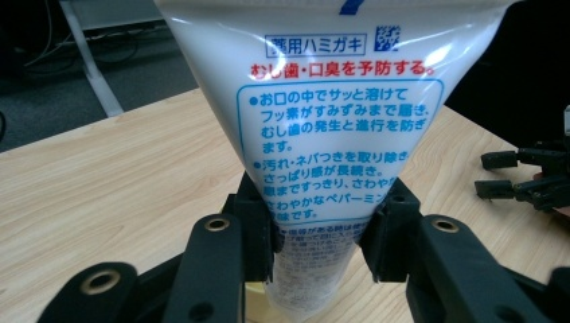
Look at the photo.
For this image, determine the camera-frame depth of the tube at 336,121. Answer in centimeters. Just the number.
5.8
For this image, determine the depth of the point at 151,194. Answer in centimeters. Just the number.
32.7
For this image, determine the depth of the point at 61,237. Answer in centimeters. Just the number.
28.2
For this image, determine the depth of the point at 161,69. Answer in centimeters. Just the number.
154.3
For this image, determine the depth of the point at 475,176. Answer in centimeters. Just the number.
40.8
